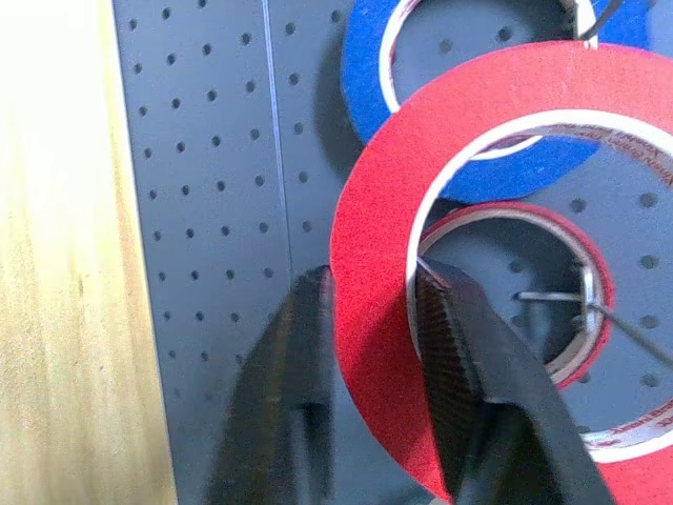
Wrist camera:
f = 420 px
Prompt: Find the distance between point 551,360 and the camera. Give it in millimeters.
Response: 161 millimeters from the camera.

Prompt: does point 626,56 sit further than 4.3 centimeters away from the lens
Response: Yes.

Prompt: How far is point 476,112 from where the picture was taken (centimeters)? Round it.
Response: Roughly 9 centimeters from the viewpoint.

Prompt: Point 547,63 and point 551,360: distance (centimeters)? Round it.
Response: Somewhere around 12 centimeters.

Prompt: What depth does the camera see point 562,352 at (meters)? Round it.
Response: The depth is 0.16 meters.

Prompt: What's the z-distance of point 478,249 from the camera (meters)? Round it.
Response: Somewhere near 0.16 meters.

